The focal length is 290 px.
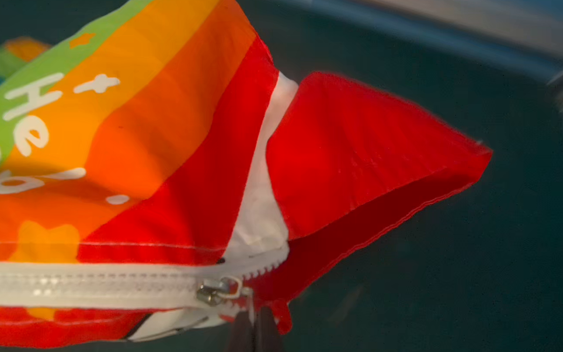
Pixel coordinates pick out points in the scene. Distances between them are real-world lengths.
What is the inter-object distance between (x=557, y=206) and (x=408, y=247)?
0.738 feet

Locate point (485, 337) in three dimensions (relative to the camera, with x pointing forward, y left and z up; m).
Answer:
(0.333, -0.203, -0.153)

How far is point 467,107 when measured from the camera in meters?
0.460

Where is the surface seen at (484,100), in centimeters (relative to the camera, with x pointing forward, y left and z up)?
(47.4, -30.1, 10.7)

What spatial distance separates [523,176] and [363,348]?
316 millimetres

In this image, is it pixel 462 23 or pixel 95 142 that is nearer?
pixel 95 142

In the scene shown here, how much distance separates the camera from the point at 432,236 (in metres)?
0.366

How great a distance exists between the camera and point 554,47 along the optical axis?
1.335 feet

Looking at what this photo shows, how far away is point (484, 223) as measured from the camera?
38.9cm

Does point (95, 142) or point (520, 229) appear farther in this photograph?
point (520, 229)

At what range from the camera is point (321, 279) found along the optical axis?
317 millimetres

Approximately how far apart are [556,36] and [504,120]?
111 mm

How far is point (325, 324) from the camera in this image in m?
0.301

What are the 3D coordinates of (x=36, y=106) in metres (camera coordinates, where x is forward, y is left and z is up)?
(0.150, 0.141, 0.037)

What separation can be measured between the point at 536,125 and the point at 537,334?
28.1cm

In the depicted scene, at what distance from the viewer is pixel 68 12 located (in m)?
0.378

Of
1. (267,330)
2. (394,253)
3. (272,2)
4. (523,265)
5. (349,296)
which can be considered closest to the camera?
(267,330)

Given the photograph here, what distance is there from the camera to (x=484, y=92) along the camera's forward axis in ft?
1.580

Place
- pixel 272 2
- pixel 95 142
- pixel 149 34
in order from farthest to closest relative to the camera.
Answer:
pixel 272 2 > pixel 149 34 > pixel 95 142

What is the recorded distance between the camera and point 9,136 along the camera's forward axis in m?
0.145

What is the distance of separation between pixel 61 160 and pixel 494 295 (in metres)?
0.422

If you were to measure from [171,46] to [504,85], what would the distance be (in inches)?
20.51
